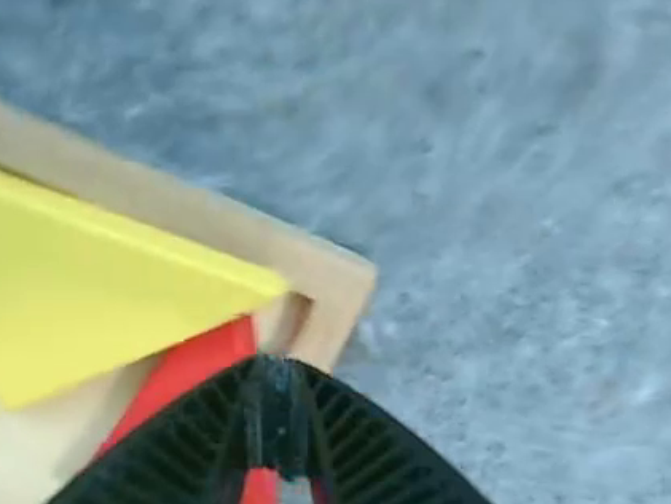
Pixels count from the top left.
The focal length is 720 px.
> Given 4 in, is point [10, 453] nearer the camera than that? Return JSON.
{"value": false}
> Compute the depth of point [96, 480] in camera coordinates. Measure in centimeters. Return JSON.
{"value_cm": 9.3}
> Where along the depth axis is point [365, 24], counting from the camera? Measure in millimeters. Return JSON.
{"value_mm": 145}
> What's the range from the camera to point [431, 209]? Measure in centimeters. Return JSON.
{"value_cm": 15.5}
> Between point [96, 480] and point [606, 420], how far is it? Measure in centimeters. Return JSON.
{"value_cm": 12.2}
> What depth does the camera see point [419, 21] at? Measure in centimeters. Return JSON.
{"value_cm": 14.5}
